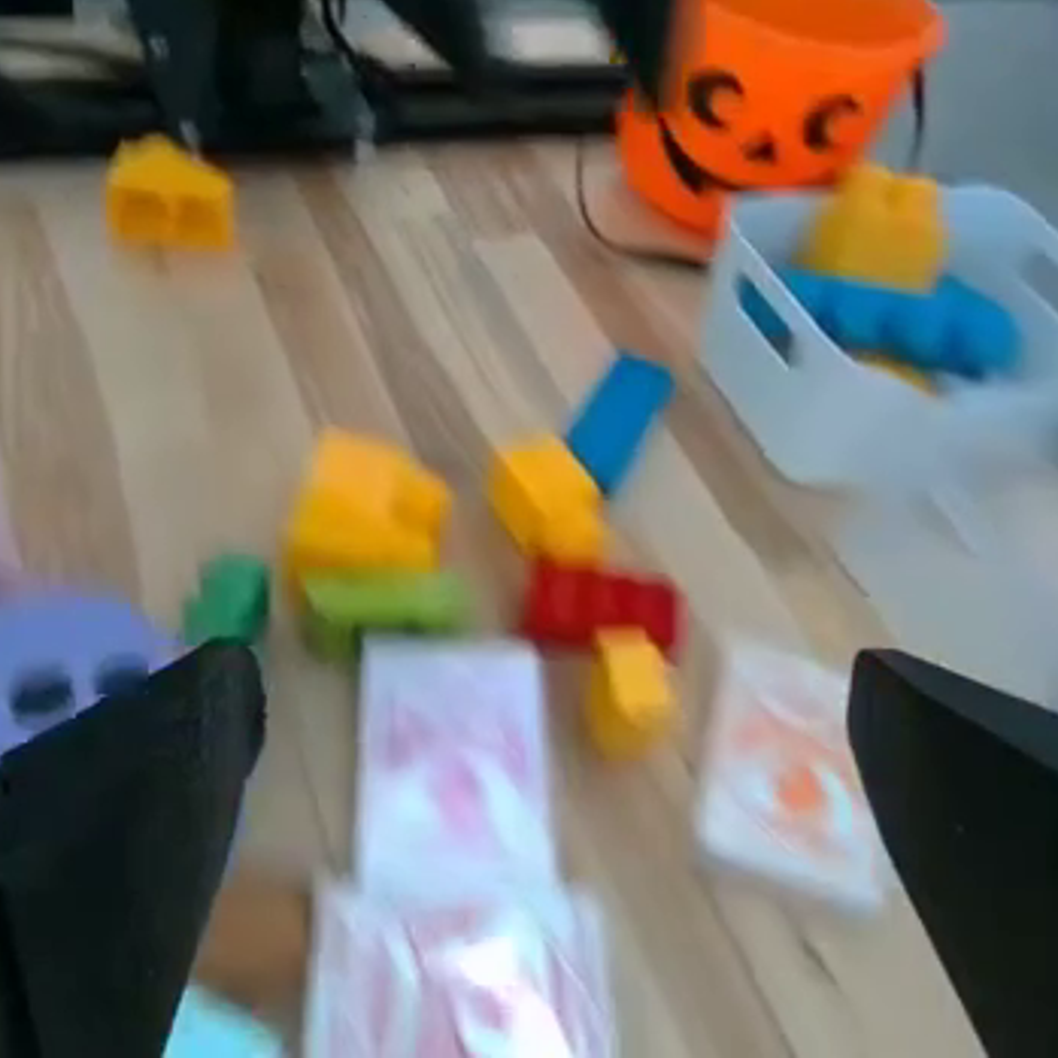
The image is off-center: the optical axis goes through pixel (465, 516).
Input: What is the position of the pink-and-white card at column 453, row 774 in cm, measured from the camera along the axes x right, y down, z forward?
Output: [-0.4, 8.8, 33.9]
